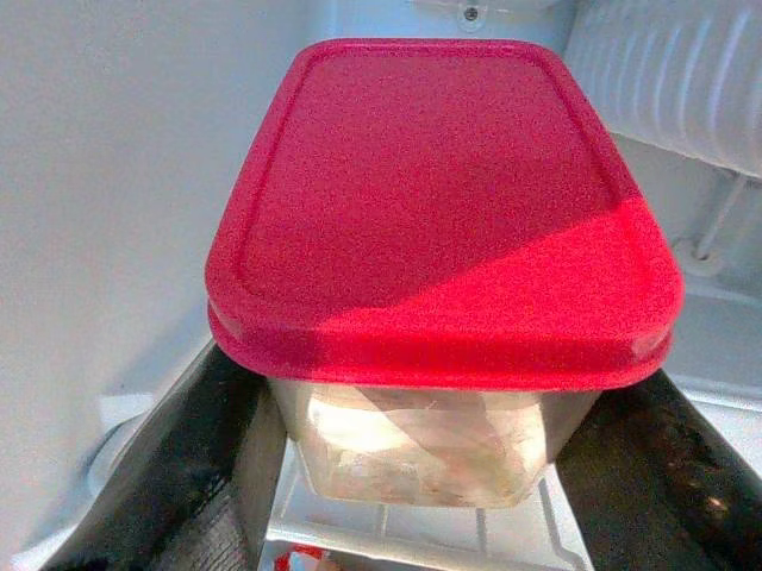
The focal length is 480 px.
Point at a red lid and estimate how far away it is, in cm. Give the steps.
Pixel: (437, 225)
Edges: (226, 209), (651, 218)
Size in pixels = √((651 - 226)² + (218 - 209)²) = 425 px
Actual size ≈ 5.9 cm
Depth = focal length · actual size / size in pixels = 480 · 5.9 / 425 = 6.7 cm
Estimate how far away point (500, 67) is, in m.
0.10
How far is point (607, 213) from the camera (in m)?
0.07
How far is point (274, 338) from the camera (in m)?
0.06
